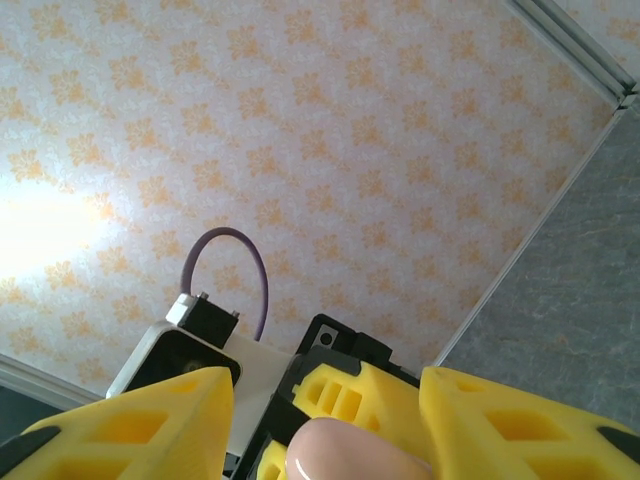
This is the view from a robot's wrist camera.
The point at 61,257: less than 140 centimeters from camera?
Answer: Yes.
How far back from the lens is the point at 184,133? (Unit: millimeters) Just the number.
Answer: 652
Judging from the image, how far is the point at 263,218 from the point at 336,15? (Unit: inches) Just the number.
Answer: 14.3
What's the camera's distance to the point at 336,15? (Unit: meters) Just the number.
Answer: 0.642
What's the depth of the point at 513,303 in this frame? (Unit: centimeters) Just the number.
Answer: 64.5
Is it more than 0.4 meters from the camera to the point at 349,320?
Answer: Yes.
